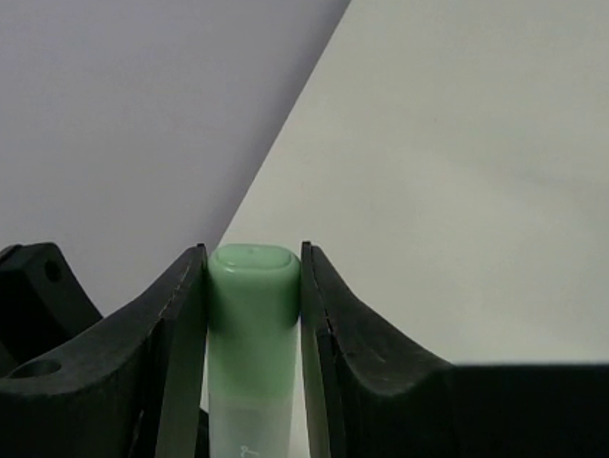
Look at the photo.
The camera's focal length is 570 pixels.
Q1. Depth to the point at (55, 359), please.
[A] 27 mm
[B] 15 mm
[C] 46 mm
[D] 81 mm
A1. D

Q2. Camera distance of the point at (578, 94)?
[A] 784 mm
[B] 360 mm
A2. B

Q3. I'd like the distance from the camera to the point at (199, 45).
[A] 1161 mm
[B] 561 mm
[C] 2405 mm
[D] 271 mm
A3. B

Q4. The point at (177, 343) closer than 63 mm to the lens?
[A] Yes
[B] No
A4. B

Q5. Say the depth of the point at (605, 141).
[A] 335 mm
[B] 548 mm
[C] 896 mm
A5. A

